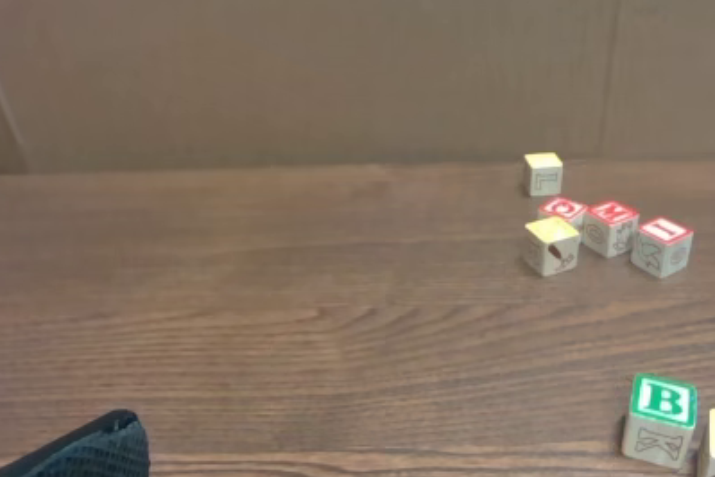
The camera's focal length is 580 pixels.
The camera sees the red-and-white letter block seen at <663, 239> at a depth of 40.9cm.
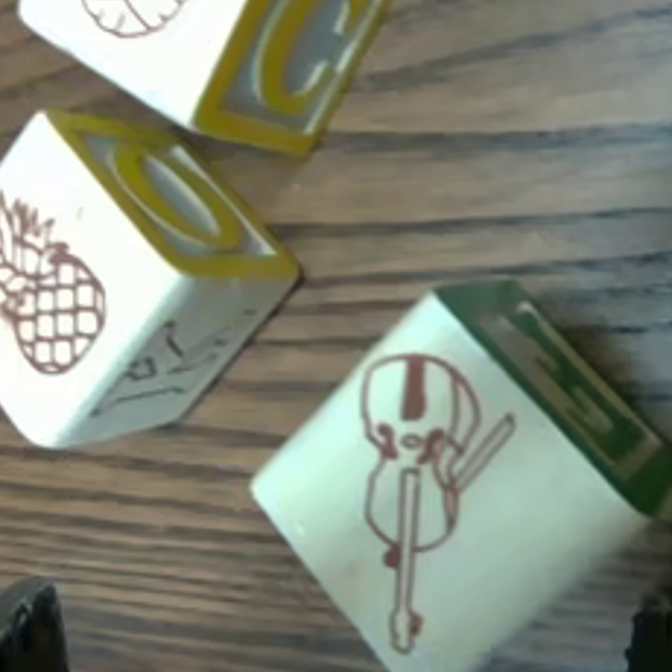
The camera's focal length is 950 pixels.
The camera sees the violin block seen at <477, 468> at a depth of 9.0cm.
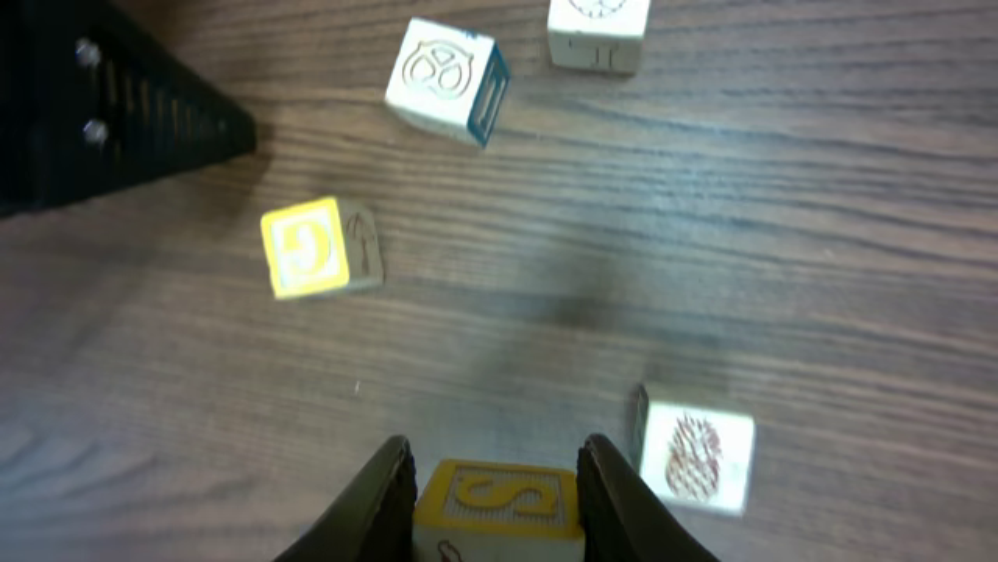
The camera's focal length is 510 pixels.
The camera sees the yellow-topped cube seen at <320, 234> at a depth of 17.2cm.
